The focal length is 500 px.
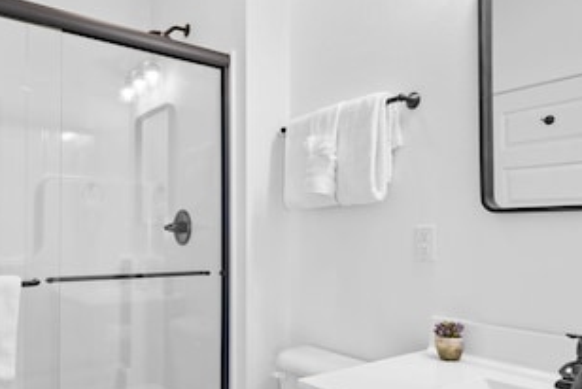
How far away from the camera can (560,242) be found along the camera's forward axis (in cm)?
124

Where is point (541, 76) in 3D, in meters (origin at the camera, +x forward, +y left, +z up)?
(1.30, -0.61, 0.29)

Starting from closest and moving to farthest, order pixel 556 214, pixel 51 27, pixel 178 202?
1. pixel 556 214
2. pixel 51 27
3. pixel 178 202

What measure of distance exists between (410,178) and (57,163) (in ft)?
4.06

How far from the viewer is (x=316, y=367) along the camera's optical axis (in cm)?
163

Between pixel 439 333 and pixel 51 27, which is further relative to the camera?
pixel 51 27

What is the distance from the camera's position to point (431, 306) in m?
1.49

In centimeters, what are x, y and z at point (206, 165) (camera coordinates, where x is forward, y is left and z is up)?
(203, 35, 11)

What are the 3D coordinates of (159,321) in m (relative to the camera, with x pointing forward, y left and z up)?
(1.93, 0.53, -0.51)

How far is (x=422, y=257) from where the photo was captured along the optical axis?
5.00 ft

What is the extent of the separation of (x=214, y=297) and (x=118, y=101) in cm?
85

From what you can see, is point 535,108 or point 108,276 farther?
point 108,276

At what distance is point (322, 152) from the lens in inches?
67.2

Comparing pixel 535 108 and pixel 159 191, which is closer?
pixel 535 108

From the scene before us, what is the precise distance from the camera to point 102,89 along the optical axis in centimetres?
185

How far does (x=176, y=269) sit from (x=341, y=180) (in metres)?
0.77

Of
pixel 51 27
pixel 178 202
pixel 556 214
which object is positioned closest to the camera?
pixel 556 214

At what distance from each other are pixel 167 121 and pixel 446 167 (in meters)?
1.08

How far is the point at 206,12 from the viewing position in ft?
7.35

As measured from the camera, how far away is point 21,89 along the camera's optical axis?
178 cm

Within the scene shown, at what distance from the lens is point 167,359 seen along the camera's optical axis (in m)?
1.93

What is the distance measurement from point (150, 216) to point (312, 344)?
802 mm

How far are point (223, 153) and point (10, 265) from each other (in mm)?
890
